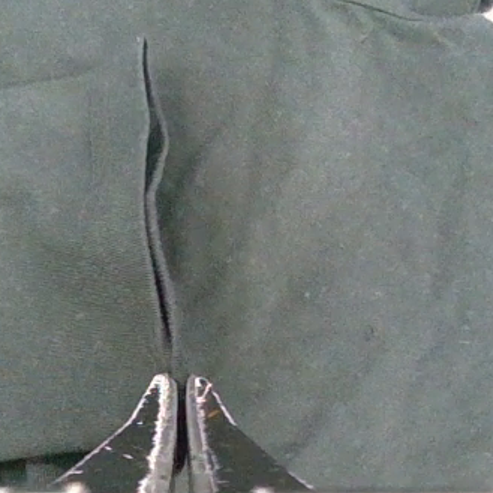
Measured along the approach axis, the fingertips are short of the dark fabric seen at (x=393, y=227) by 6.8 centimetres.
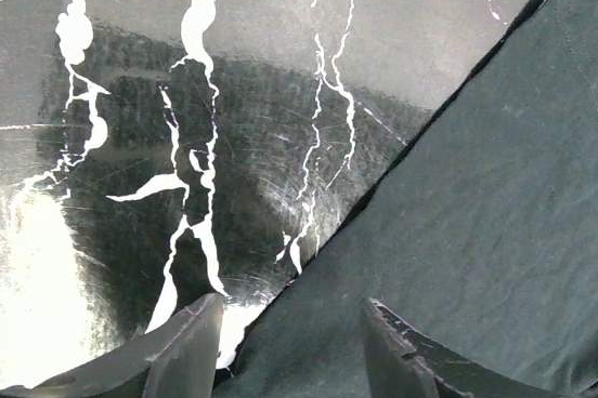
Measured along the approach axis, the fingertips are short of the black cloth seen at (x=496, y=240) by 4.5 centimetres.
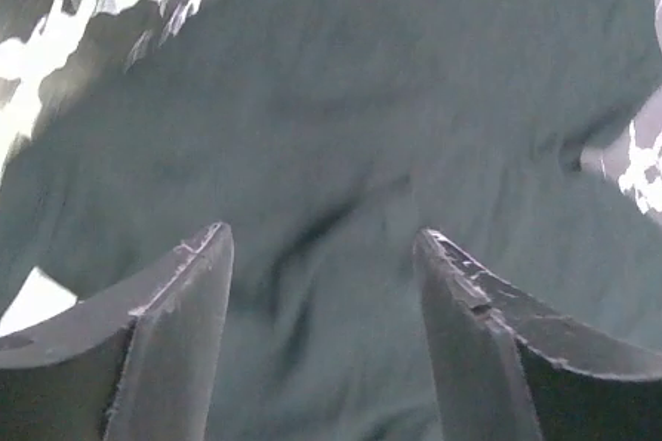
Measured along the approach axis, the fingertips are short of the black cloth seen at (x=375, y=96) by 16.1 centimetres.
